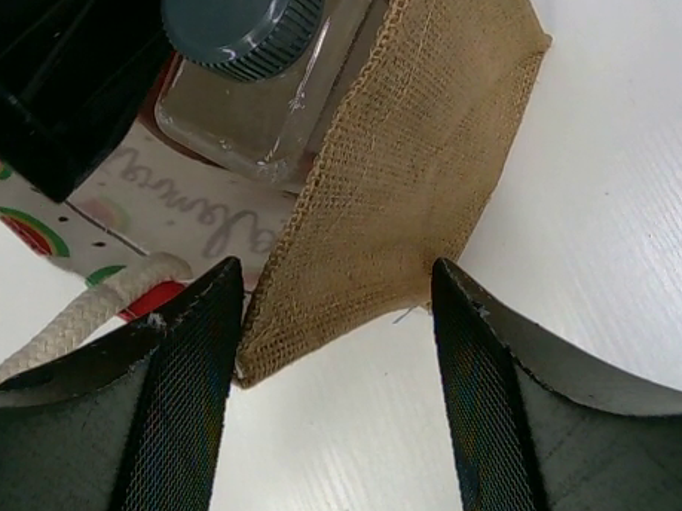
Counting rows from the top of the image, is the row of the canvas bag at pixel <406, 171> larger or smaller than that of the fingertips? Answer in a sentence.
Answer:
The row number is smaller for the canvas bag at pixel <406, 171>.
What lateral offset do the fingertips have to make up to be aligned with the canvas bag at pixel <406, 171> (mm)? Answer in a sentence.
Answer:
To line the gripper up with the canvas bag at pixel <406, 171>, it needs to move 22 millimetres to the right.
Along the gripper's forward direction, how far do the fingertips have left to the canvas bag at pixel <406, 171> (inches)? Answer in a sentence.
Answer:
The fingertips would draw even with the canvas bag at pixel <406, 171> after a forward move of 1.7 inches.
